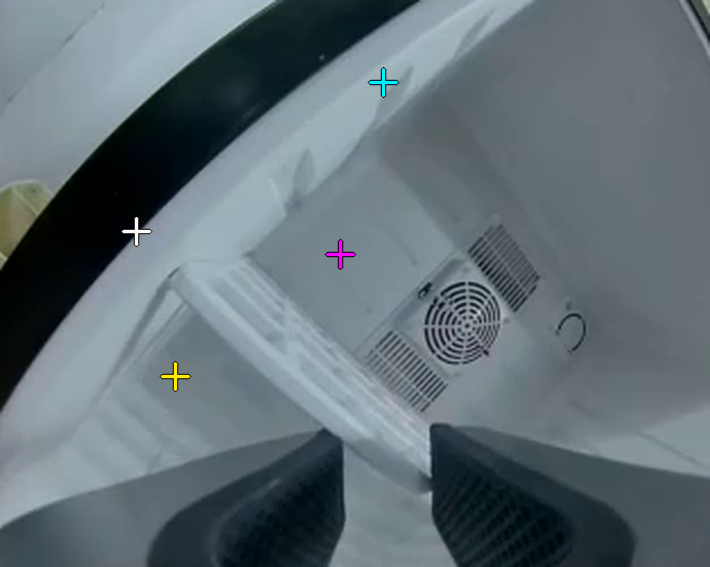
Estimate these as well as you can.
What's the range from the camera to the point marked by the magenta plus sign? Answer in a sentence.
It's roughly 27.7 cm from the lens.
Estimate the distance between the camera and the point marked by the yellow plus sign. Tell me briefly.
Roughly 27.7 cm from the viewpoint.
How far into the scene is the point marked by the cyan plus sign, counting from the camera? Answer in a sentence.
The camera is 8.4 cm from the point marked by the cyan plus sign.
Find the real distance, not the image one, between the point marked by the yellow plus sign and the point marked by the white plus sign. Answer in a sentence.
The distance is about 25.7 cm.
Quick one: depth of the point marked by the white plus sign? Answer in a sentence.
It's about 6.4 cm away.
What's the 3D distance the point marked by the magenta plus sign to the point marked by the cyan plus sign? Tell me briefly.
Somewhere around 19.6 cm.
